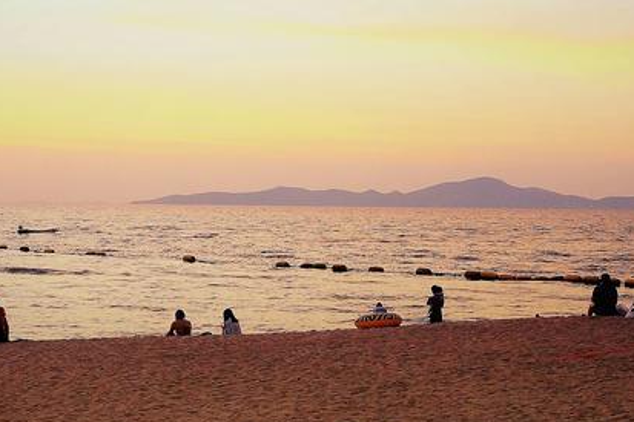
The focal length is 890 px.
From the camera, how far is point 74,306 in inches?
1608

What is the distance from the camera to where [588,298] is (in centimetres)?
4610

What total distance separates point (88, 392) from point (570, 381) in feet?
30.1

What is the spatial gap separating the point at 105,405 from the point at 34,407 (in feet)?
3.98

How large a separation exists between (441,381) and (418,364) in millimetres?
2121

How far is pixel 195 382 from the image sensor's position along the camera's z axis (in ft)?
59.3

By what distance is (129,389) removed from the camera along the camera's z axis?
17.4m

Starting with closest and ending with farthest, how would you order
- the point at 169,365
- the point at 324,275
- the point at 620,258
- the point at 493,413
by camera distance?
the point at 493,413 → the point at 169,365 → the point at 324,275 → the point at 620,258

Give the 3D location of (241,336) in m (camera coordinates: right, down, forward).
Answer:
(-2.17, 3.56, 25.74)

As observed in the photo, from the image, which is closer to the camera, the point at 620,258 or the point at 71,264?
the point at 71,264

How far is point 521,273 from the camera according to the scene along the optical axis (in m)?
62.4

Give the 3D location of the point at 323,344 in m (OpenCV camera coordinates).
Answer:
(0.13, 3.44, 23.52)

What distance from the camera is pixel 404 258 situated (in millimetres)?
80338

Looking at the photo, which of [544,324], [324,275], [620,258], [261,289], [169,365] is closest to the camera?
[169,365]

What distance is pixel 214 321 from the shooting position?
122 feet

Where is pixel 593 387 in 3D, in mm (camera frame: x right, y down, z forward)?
(5029, 3200, 16798)

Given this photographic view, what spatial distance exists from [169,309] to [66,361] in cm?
1962

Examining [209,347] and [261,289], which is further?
[261,289]

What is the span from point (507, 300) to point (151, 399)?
31.1m

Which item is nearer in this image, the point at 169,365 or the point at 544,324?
the point at 169,365

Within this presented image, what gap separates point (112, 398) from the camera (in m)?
16.5

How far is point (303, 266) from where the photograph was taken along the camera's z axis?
6931 cm

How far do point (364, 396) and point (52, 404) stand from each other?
18.2ft
